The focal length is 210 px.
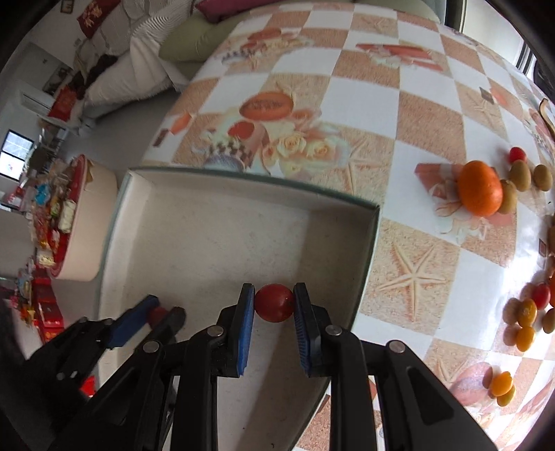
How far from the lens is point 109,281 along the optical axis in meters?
0.16

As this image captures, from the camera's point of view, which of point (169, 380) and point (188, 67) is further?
point (188, 67)

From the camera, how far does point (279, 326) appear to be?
0.13 meters

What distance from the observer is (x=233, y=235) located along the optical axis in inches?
5.98

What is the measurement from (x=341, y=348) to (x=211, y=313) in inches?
4.21

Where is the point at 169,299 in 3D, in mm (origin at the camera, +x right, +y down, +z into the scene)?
(-87, 52, 160)

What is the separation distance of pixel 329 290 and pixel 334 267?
0.048 ft

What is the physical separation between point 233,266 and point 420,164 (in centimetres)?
15.6

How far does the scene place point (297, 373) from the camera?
0.12 metres

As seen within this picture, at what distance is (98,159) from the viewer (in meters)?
1.35

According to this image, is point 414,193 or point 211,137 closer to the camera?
point 414,193

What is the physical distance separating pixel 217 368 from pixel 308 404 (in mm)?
92

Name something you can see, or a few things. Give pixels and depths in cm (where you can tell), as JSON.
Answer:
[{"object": "white shallow box", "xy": [243, 194], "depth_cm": 15.2}, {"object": "orange", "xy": [480, 193]}]

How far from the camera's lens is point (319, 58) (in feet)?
0.54

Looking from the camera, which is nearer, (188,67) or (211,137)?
(211,137)

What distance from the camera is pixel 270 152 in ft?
0.52

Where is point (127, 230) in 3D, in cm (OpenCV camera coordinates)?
(-13.6, -0.6, 16.8)

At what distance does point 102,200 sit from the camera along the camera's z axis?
87.5 cm
